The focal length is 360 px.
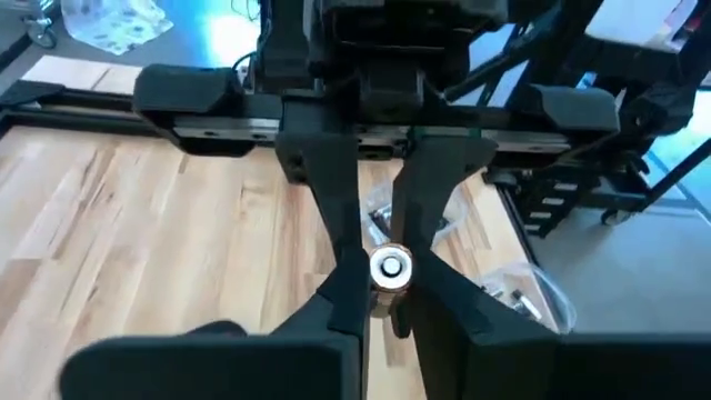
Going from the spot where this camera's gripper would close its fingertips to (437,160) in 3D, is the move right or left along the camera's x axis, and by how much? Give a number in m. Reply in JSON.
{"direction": "right", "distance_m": 0.023}

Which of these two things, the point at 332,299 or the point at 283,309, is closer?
the point at 332,299

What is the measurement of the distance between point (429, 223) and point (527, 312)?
379mm

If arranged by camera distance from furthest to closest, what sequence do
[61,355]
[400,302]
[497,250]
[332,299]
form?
[497,250] > [61,355] > [400,302] > [332,299]

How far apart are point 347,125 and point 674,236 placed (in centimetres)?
260.7

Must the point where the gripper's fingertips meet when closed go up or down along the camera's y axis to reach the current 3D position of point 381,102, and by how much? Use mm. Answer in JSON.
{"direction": "up", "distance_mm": 62}

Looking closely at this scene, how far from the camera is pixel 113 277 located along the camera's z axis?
386 mm

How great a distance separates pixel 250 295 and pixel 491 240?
0.351 metres

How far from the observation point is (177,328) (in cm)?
36.6

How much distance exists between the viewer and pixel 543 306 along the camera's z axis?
46.1 centimetres

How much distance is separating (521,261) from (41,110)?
0.719 m

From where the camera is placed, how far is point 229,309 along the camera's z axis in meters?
0.391

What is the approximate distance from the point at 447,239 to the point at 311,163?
0.411 meters

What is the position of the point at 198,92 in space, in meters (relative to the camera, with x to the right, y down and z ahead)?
(-0.064, -0.044, 0.143)

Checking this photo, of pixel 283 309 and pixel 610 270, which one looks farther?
pixel 610 270

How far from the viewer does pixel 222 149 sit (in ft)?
0.596

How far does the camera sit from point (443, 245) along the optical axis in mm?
516

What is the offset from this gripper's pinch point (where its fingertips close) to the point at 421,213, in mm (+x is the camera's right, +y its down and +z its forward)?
(16, -15, 37)

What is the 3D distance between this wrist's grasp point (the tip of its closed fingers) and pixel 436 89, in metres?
0.088

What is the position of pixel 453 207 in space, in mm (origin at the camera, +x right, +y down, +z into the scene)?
(152, 5, 571)

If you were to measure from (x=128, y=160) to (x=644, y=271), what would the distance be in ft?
7.244

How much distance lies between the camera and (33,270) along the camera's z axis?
1.222 feet

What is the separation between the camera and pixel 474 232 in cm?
54.3

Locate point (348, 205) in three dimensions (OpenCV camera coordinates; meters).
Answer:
(-0.004, 0.000, 0.145)

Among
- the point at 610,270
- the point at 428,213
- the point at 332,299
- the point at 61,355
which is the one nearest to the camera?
the point at 332,299

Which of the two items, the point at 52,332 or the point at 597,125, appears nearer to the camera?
the point at 597,125

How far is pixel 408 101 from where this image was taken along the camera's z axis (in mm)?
152
